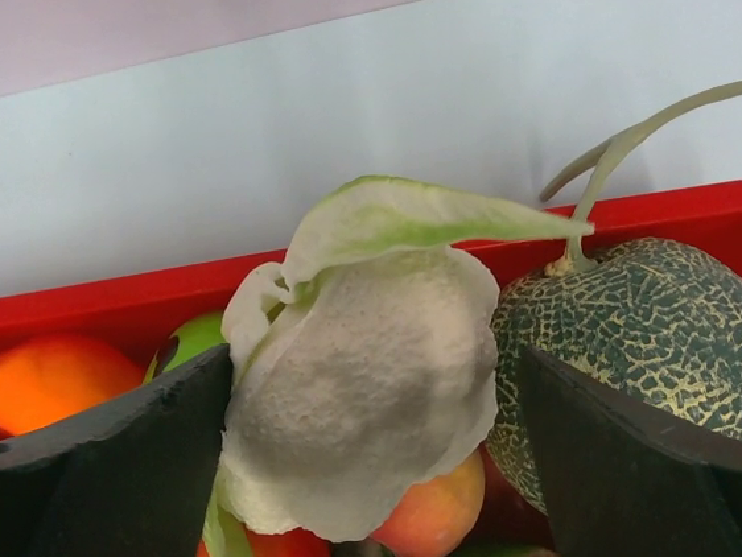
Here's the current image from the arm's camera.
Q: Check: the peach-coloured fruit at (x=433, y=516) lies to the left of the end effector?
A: No.
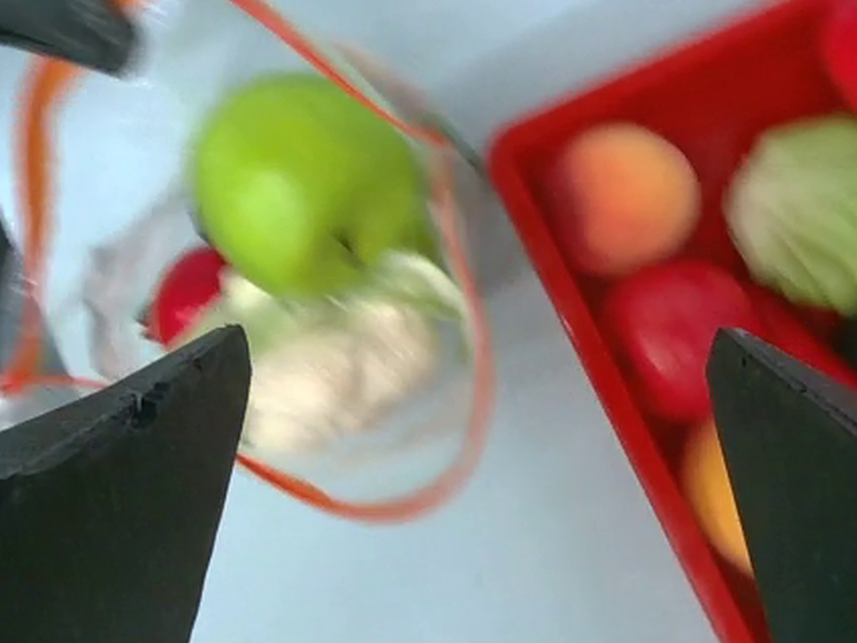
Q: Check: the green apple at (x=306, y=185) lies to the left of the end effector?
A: Yes.
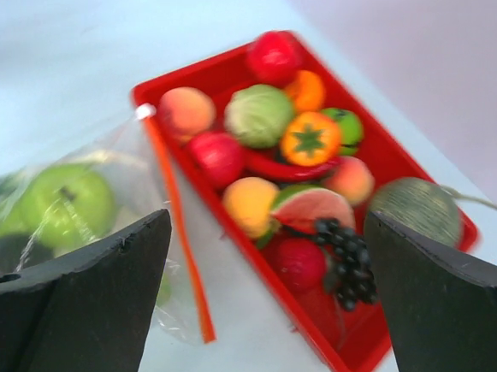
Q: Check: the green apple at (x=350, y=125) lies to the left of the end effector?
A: No.
